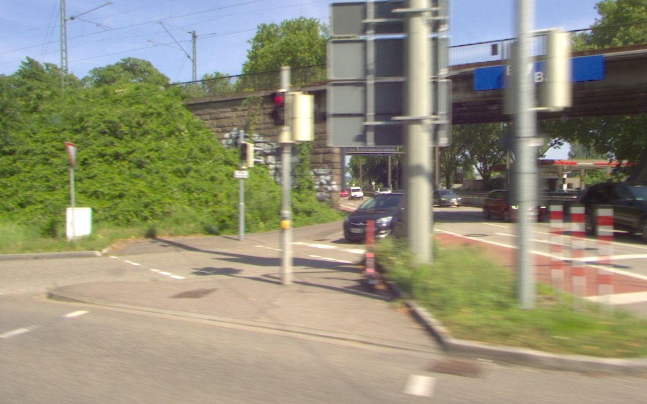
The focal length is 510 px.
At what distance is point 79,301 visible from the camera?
24.6ft

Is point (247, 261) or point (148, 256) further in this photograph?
point (148, 256)

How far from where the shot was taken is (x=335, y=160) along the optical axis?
25378mm

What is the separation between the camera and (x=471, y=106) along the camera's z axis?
85.3ft

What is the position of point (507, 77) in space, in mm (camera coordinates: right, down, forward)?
(2189, -1428, 5876)

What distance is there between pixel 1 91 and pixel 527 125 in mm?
20879

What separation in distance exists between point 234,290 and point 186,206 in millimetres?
12502

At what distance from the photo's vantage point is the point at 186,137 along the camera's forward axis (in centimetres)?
2548

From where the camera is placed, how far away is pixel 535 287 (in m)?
6.67

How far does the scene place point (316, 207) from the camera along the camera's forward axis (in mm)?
21930

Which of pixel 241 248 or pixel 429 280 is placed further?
pixel 241 248

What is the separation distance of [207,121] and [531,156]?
912 inches

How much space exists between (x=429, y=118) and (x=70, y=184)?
16887 mm

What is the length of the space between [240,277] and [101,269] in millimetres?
3619

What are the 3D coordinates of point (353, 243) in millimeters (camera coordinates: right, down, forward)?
(949, 1199, 15416)

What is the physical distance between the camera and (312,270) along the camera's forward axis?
10.1m

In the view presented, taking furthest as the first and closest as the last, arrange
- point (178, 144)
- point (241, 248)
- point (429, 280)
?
point (178, 144) > point (241, 248) > point (429, 280)

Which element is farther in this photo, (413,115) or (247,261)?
(247,261)

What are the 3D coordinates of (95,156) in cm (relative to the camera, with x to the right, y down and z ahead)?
(-990, -191, 2340)

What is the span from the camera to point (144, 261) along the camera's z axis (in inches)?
494

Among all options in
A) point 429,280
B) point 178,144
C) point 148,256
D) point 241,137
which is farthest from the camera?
point 241,137

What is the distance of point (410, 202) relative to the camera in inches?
342

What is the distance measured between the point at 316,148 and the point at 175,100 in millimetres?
8124
